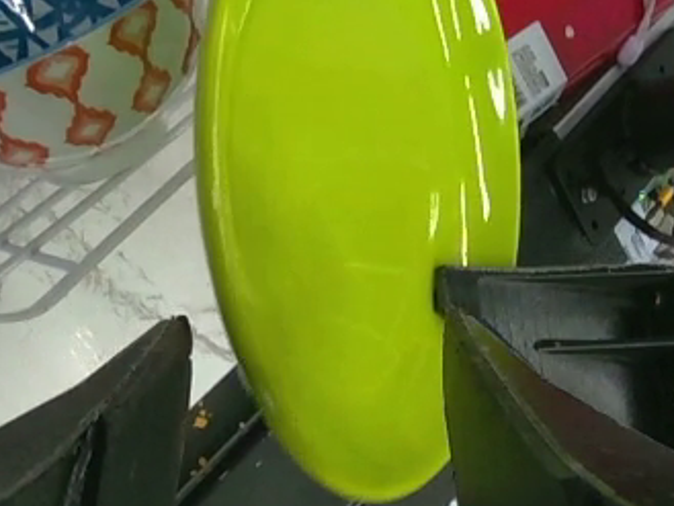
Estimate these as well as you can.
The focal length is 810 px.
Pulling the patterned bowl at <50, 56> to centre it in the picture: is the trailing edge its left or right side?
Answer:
left
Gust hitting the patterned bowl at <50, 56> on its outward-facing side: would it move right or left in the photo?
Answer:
right
